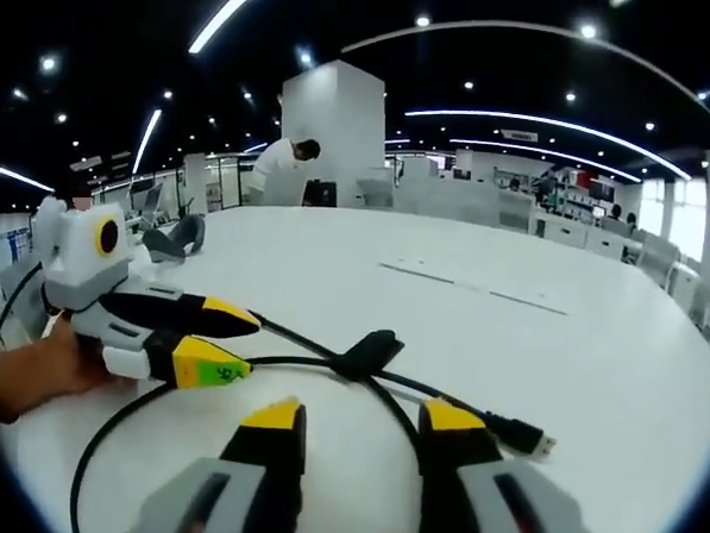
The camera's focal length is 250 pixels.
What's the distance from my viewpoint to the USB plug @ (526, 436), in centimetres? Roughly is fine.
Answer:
10 cm.
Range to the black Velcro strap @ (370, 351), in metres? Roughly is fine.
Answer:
0.20 m.
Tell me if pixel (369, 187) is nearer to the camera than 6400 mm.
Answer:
Yep.
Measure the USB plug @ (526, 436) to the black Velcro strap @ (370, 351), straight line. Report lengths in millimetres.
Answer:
140 mm.
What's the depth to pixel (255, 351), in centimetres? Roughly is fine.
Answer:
20 cm.
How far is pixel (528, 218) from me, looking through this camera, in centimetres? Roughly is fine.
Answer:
167 cm.
